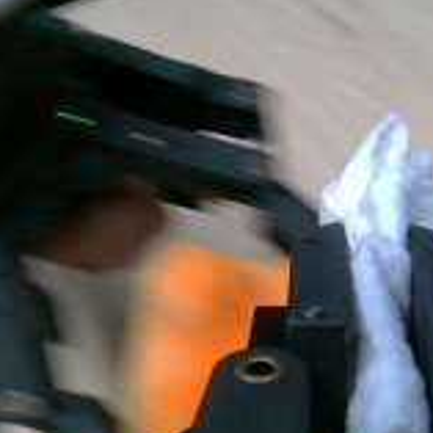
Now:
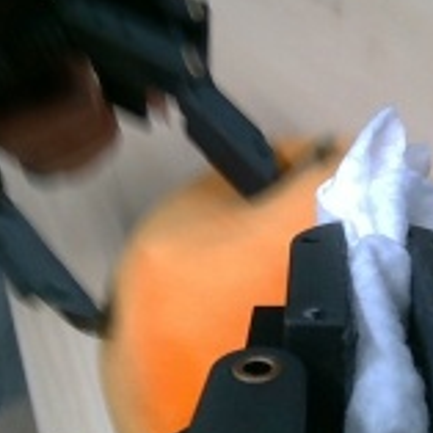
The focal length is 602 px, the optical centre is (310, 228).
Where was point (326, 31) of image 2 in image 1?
[336, 58]
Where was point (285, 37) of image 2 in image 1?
[293, 57]
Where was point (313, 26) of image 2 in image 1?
[322, 50]
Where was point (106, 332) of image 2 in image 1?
moved
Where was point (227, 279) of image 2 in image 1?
hidden
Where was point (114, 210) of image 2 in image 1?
hidden
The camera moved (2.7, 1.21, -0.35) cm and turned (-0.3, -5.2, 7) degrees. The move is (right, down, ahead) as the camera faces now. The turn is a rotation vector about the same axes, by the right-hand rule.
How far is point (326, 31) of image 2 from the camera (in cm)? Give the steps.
Match in image 1: (336, 58)
Lens distortion: small
Without the rotation = (336, 58) rotated by (0.3, 5.2, -7) degrees = (370, 48)
Parallax in x = 370 - 326 = 44 px
Pixels from centre = 370 - 310 = 60 px
Depth = (focal length · move right - pixels from centre · move ahead) / parallax = (602 · 2.7 - 60 · (-0.35)) / 44 = (1625.4 - (-21)) / 44 = 1646.4 / 44 = 37.4 cm
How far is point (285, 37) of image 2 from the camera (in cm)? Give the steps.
Match in image 1: (293, 57)
Lens distortion: small
Without the rotation = (293, 57) rotated by (0.3, 5.2, -7) degrees = (327, 54)
Parallax in x = 327 - 285 = 42 px
Pixels from centre = 327 - 310 = 17 px
Depth = (focal length · move right - pixels from centre · move ahead) / parallax = (602 · 2.7 - 17 · (-0.35)) / 42 = (1625.4 - (-5.95)) / 42 = 1631.35 / 42 = 38.8 cm
